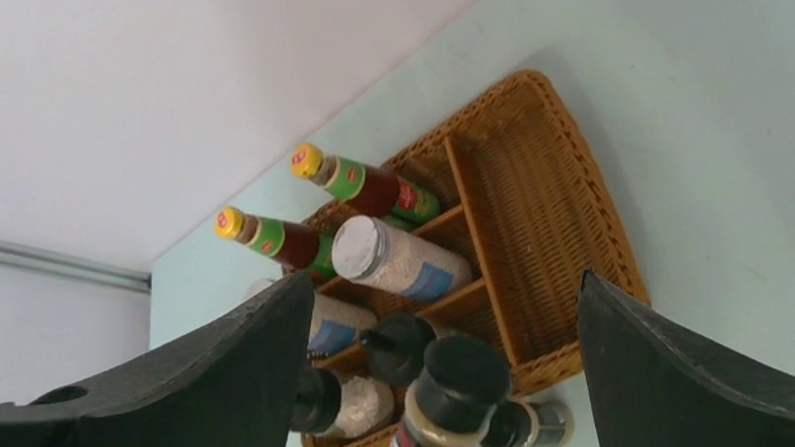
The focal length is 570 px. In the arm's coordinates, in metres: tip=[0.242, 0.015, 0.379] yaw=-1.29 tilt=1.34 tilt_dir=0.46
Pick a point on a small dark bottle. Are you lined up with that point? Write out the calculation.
Small dark bottle: pixel (530, 425)
Going straight down, the gripper lands at: (737, 391)
Error right in the picture ≈ -0.135 m
Error up in the picture ≈ -0.023 m
Picture right, in the arm's axes = (cos(yaw), sin(yaw)) = (cos(-1.29), sin(-1.29)) = (0.277, -0.961)
Picture up, in the arm's axes = (-sin(yaw), cos(yaw)) = (0.961, 0.277)
Move = error right · picture right + error up · picture up = -0.135 · (0.277, -0.961) + (-0.023) · (0.961, 0.277) = (-0.059, 0.123) m
Goal = tip + move = (0.242, 0.015) + (-0.059, 0.123) = (0.183, 0.138) m
Length of the move = √((-0.059)² + 0.123²) = 0.136 m
Lined up (within 0.02 m)? 0.136 ≥ 0.02, so no
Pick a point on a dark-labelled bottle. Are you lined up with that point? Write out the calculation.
Dark-labelled bottle: pixel (387, 196)
Going straight down, the gripper lands at: (737, 391)
Error right in the picture ≈ -0.270 m
Error up in the picture ≈ 0.198 m
Picture right, in the arm's axes = (cos(yaw), sin(yaw)) = (cos(-1.29), sin(-1.29)) = (0.277, -0.961)
Picture up, in the arm's axes = (-sin(yaw), cos(yaw)) = (0.961, 0.277)
Move = error right · picture right + error up · picture up = -0.270 · (0.277, -0.961) + 0.198 · (0.961, 0.277) = (0.115, 0.314) m
Goal = tip + move = (0.242, 0.015) + (0.115, 0.314) = (0.357, 0.329) m
Length of the move = √(0.115² + 0.314²) = 0.334 m
Lined up (within 0.02 m)? 0.334 ≥ 0.02, so no
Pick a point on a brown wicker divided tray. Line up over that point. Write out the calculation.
Brown wicker divided tray: pixel (530, 221)
Going straight down, the gripper lands at: (737, 391)
Error right in the picture ≈ -0.162 m
Error up in the picture ≈ 0.176 m
Picture right, in the arm's axes = (cos(yaw), sin(yaw)) = (cos(-1.29), sin(-1.29)) = (0.277, -0.961)
Picture up, in the arm's axes = (-sin(yaw), cos(yaw)) = (0.961, 0.277)
Move = error right · picture right + error up · picture up = -0.162 · (0.277, -0.961) + 0.176 · (0.961, 0.277) = (0.124, 0.204) m
Goal = tip + move = (0.242, 0.015) + (0.124, 0.204) = (0.366, 0.219) m
Length of the move = √(0.124² + 0.204²) = 0.239 m
Lined up before the move (within 0.02 m)? 0.239 ≥ 0.02, so no
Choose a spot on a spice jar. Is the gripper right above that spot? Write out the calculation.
Spice jar: pixel (383, 258)
Going straight down, the gripper lands at: (737, 391)
Error right in the picture ≈ -0.234 m
Error up in the picture ≈ 0.114 m
Picture right, in the arm's axes = (cos(yaw), sin(yaw)) = (cos(-1.29), sin(-1.29)) = (0.277, -0.961)
Picture up, in the arm's axes = (-sin(yaw), cos(yaw)) = (0.961, 0.277)
Move = error right · picture right + error up · picture up = -0.234 · (0.277, -0.961) + 0.114 · (0.961, 0.277) = (0.045, 0.256) m
Goal = tip + move = (0.242, 0.015) + (0.045, 0.256) = (0.287, 0.271) m
Length of the move = √(0.045² + 0.256²) = 0.260 m
Lined up (within 0.02 m)? 0.260 ≥ 0.02, so no
